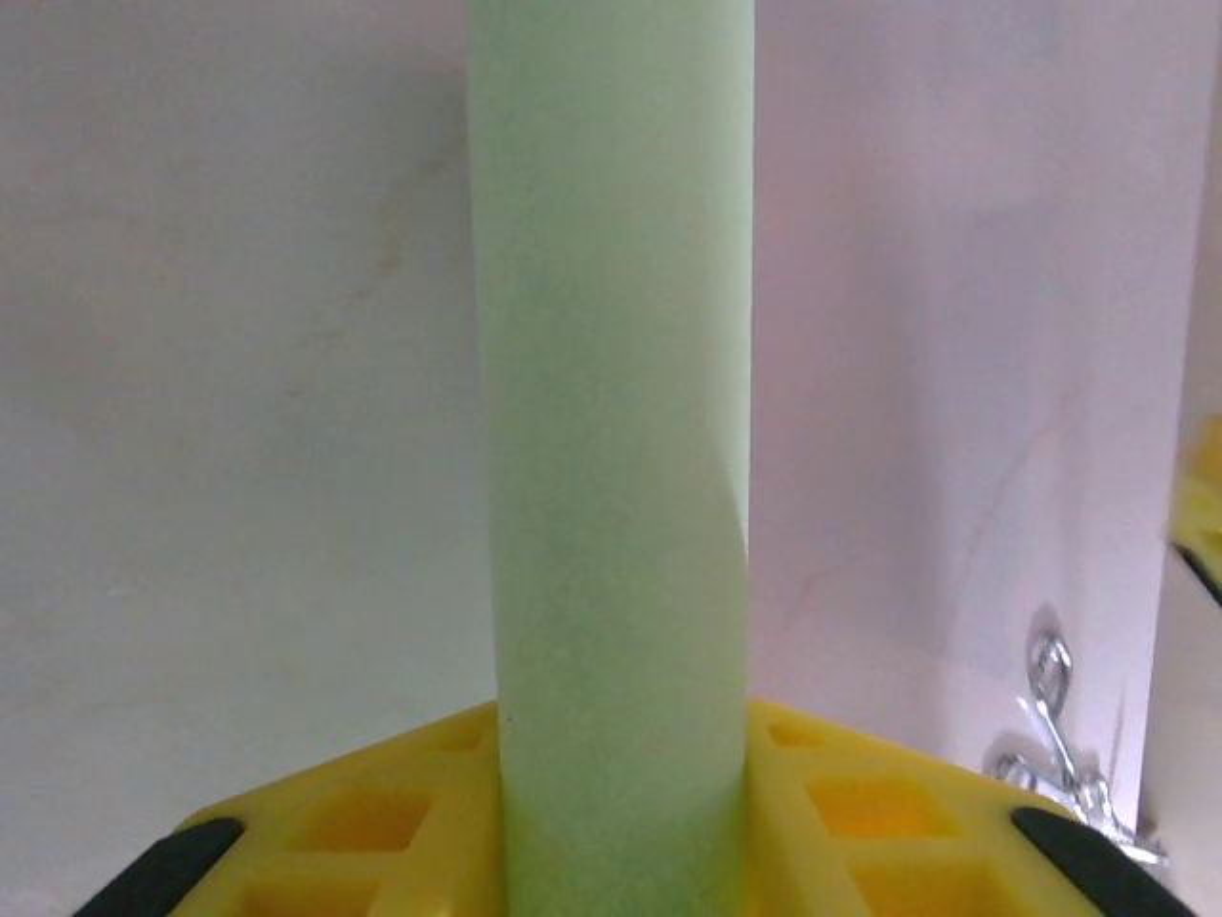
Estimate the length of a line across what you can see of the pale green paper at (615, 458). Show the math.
Physical span ≈ 2.3 cm
Edges: (491, 458), (747, 458)
Span in the image = 747 − 491 = 256 px
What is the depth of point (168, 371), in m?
0.120
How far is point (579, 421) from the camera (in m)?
0.061
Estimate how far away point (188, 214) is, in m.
0.119
